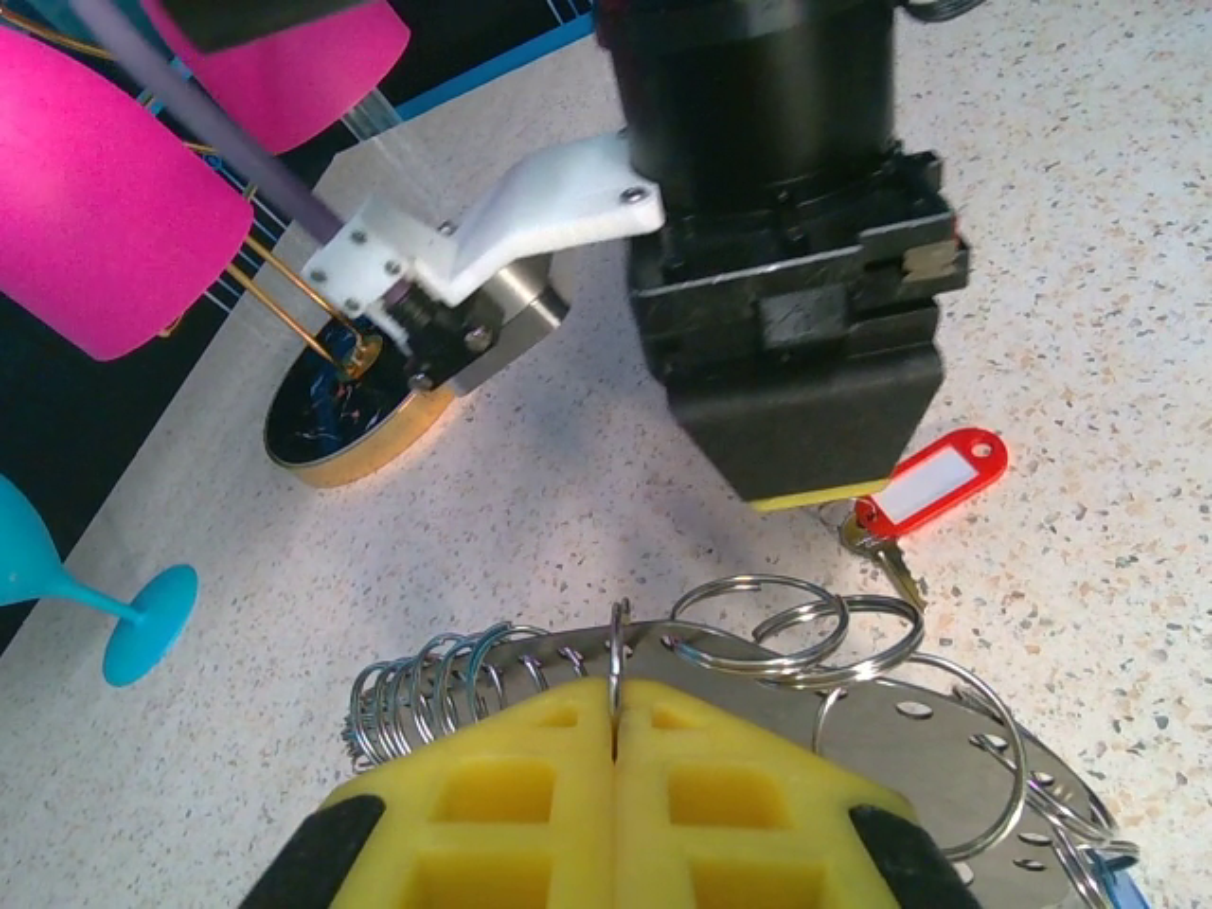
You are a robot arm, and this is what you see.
- Looking at this picture, how long is the red-rimmed tag (centimetres)? Format: JSON
- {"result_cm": 4.9}
- Please report the distance between the lens and the red-rimmed tag. Give it in centimetres. Format: JSON
- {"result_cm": 22.7}
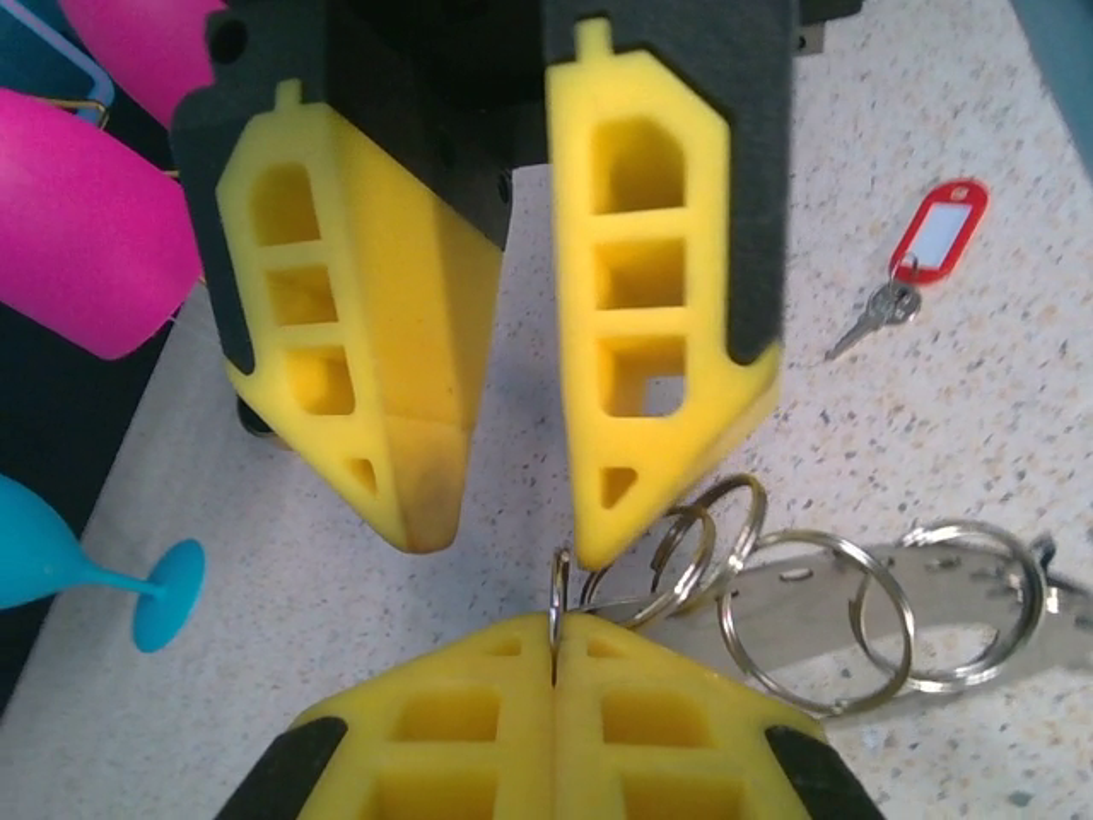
- Please report the distance between the lens and the red tag. Give it in centimetres. Format: JSON
- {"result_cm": 24.8}
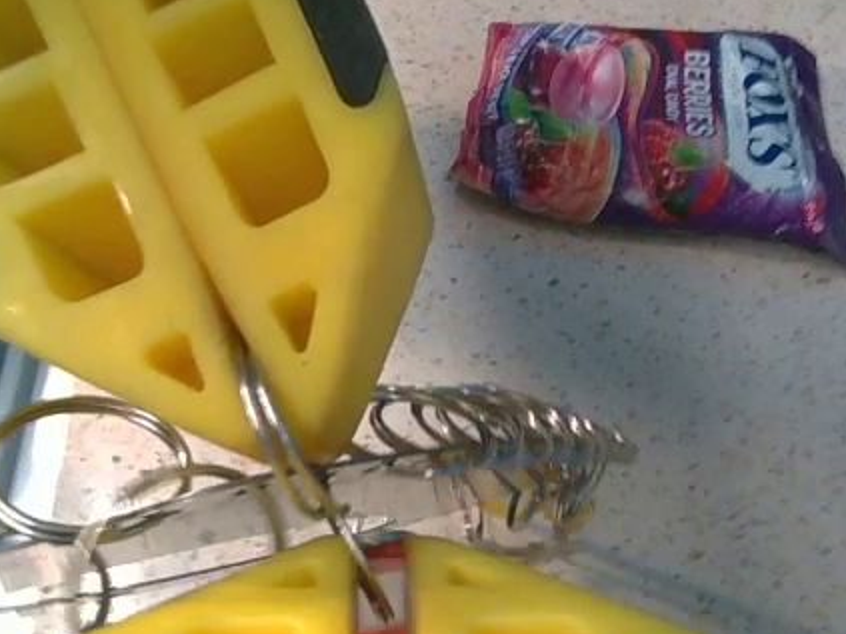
- Please report the distance between the lens and the candy packet. Give it in centimetres. Format: JSON
- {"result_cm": 32.9}
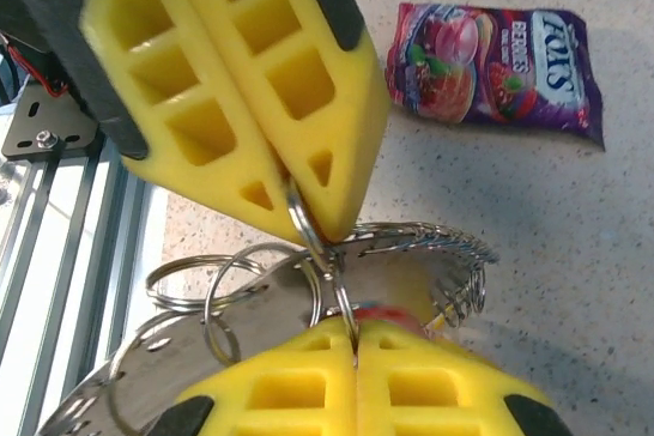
- Please report the distance between the lens and the candy packet. Give it in centimetres. Format: JSON
- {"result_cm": 34.4}
